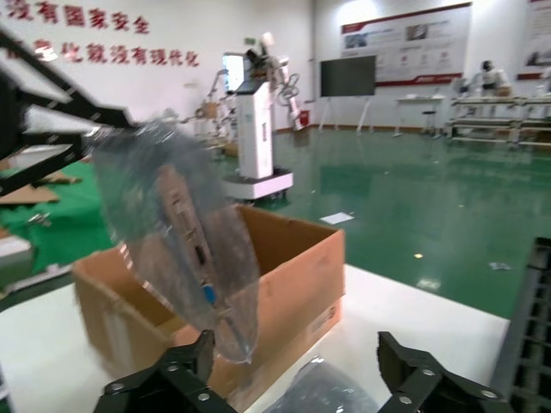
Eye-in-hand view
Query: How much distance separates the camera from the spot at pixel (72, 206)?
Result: 1.247 meters.
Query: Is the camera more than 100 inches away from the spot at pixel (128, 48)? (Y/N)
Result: Y.
